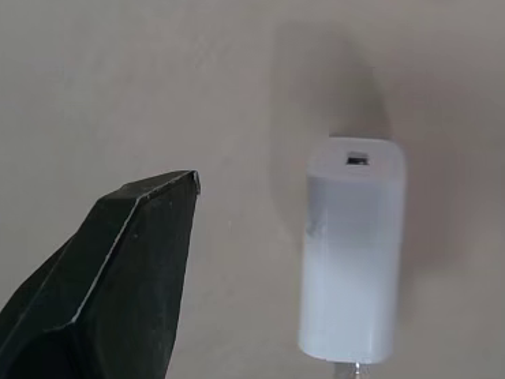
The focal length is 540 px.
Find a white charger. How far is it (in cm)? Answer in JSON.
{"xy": [355, 173], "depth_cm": 12.4}
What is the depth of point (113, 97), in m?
0.156
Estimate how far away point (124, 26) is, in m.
0.151
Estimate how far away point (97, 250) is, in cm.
6.8
